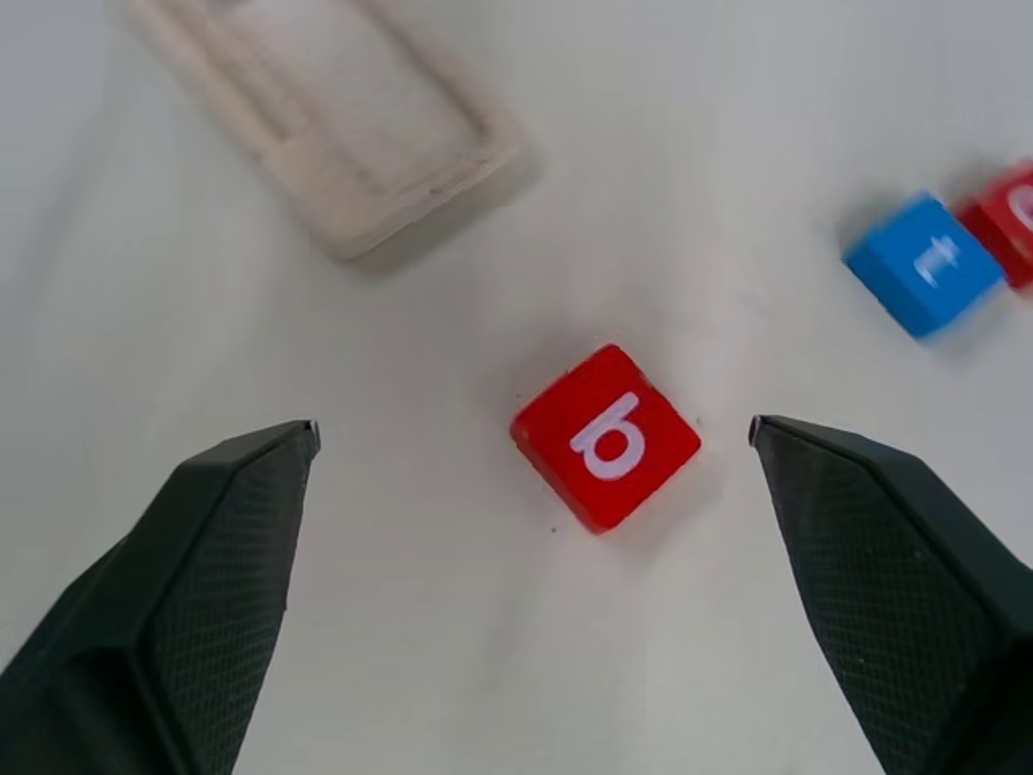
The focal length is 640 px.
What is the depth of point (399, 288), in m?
0.180
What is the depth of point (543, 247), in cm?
18.6
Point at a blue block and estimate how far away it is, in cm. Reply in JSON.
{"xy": [920, 262], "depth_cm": 18.0}
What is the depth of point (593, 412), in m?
0.157
